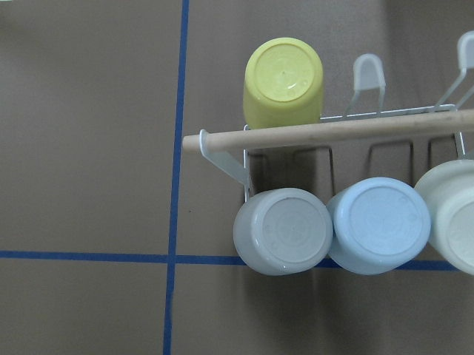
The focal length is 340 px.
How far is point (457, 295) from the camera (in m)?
0.337
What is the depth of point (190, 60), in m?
0.454
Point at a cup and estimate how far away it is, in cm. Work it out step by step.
Pixel: (284, 225)
Endpoints: (275, 190), (290, 273)
Apparent span = sqrt((290 - 275)**2 + (273 - 190)**2) = 84 px
Physical span ~ 5.6 cm
Distance from the camera = focal length * physical span / apparent span = 340 * 5.6 / 84 = 22.7 cm
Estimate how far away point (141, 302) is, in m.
0.411
